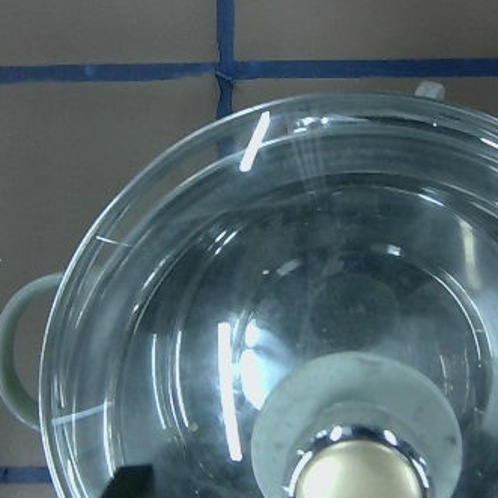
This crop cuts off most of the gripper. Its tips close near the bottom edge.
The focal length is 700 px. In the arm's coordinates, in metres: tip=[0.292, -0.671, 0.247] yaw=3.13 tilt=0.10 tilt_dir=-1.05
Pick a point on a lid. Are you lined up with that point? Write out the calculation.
Lid: at (319, 409)
Going straight down, the gripper lands at: (361, 419)
Gap right in the image ~ -0.013 m
Gap up in the image ~ 0.000 m
Image right, in the arm's axes = (cos(yaw), sin(yaw)) = (cos(3.13), sin(3.13)) = (-1.000, 0.012)
Image up, in the arm's axes = (-sin(yaw), cos(yaw)) = (-0.012, -1.000)
Move = gap right * image right + gap up * image up = -0.013 * (-1.000, 0.012) + 0.000 * (-0.012, -1.000) = (0.013, 0.000) m
Goal = tip + move = (0.292, -0.671) + (0.013, 0.000) = (0.305, -0.671) m
Distance to move = sqrt(0.013**2 + 0.000**2) = 0.013 m
Lined up (within 0.02 m)? 0.013 < 0.02, so yes
